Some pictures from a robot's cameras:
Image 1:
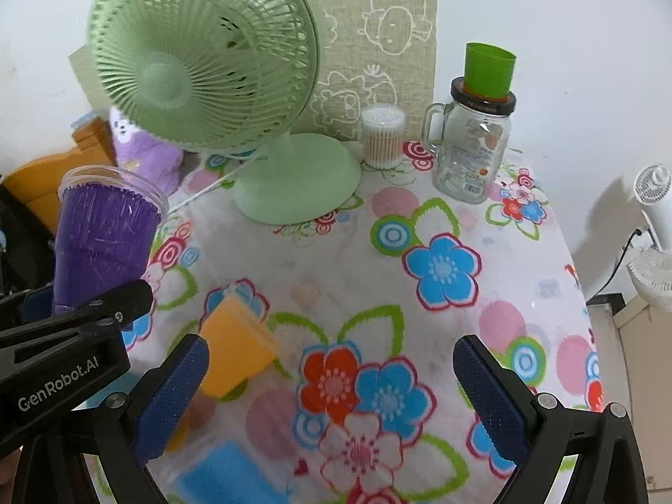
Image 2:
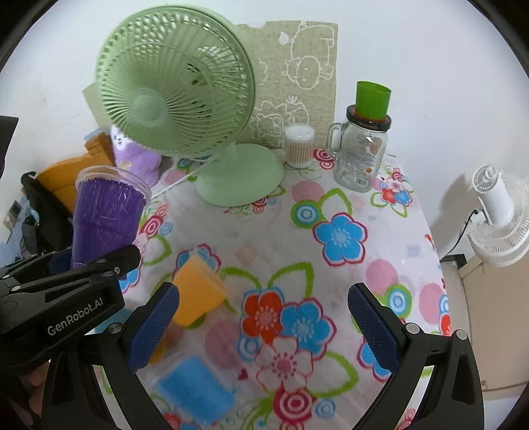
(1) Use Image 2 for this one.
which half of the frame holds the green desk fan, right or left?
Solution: left
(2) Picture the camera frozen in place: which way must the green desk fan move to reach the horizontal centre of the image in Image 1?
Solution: right
